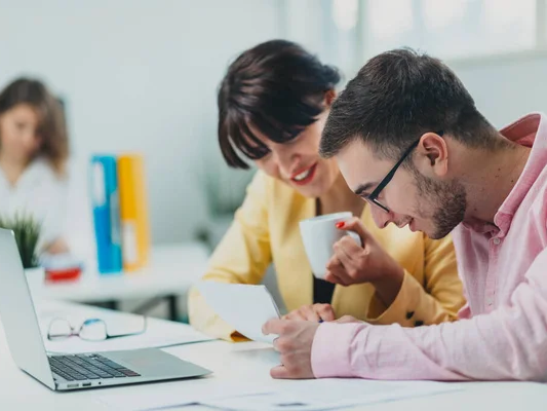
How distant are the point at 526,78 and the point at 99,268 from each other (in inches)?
68.0

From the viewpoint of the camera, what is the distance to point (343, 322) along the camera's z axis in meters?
1.37

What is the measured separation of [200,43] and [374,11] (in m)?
0.95

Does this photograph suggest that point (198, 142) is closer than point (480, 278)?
No

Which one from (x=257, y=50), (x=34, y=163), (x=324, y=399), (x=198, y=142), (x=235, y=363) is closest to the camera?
(x=324, y=399)

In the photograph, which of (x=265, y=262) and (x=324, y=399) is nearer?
(x=324, y=399)

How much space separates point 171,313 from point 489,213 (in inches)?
81.9

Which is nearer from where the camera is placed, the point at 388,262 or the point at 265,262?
the point at 388,262

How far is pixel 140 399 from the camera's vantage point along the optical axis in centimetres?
118

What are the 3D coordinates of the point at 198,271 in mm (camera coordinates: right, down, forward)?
(-278, 246, 2994)

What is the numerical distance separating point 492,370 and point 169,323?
0.92m

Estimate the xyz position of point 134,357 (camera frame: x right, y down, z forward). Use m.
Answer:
(-0.25, 0.28, 1.48)

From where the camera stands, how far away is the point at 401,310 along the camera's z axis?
162 centimetres

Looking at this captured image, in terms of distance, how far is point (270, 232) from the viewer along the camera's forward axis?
6.63 feet

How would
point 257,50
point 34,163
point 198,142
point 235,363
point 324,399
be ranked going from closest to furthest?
point 324,399 → point 235,363 → point 257,50 → point 34,163 → point 198,142

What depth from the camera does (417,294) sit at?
1638 millimetres

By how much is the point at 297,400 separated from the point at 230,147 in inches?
34.6

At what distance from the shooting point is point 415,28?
3704mm

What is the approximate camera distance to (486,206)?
137cm

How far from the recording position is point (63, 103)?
12.6 ft

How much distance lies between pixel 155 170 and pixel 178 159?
0.13 meters

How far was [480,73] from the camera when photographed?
3179 mm

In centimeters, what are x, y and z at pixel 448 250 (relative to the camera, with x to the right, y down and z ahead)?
(39, 10, 179)
